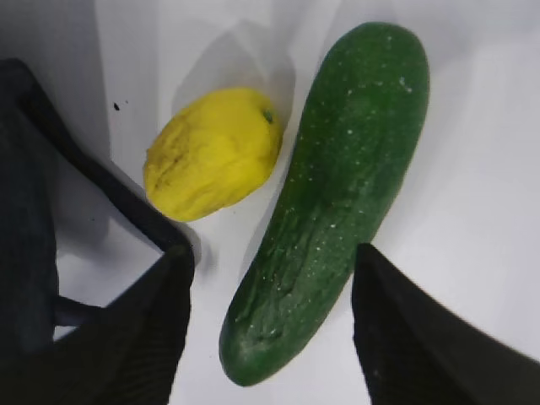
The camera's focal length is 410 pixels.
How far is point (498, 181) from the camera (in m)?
0.19
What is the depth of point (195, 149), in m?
0.20
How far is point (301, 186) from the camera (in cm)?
18.3
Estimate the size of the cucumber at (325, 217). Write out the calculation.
True size ≈ 17.0 cm
Endpoints: (266, 377), (397, 26)
Size in pixels = √((397 − 266)² + (377 − 26)²) = 375 px
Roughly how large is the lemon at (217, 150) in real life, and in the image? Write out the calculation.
True size ≈ 8.1 cm
Endpoints: (147, 197), (275, 112)
Size in pixels = √((275 − 147)² + (197 − 112)²) = 154 px
